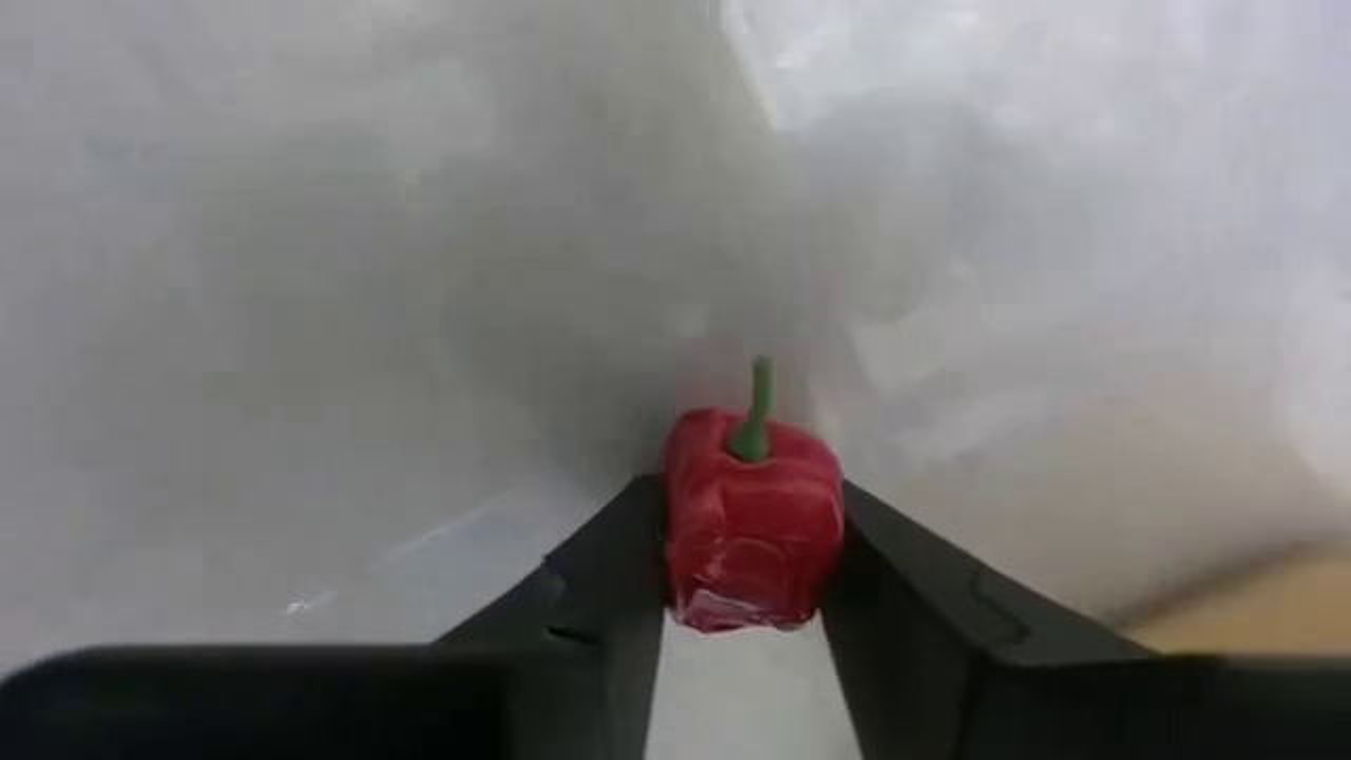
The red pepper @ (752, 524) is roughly 2.3cm across.
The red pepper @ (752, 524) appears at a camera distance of 8.6cm.
